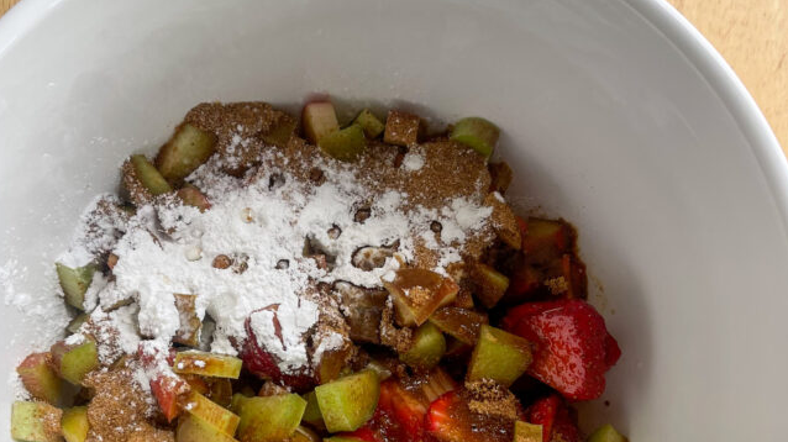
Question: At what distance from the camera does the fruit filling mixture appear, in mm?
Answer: 430 mm.

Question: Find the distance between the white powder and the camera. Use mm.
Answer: 436 mm.

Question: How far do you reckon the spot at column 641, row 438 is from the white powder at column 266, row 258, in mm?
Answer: 135 mm.

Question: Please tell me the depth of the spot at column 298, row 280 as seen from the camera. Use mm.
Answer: 435 mm.

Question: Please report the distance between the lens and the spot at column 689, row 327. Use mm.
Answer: 413 mm.

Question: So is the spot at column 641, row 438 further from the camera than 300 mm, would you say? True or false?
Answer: True.

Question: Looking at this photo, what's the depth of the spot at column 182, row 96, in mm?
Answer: 441 mm.

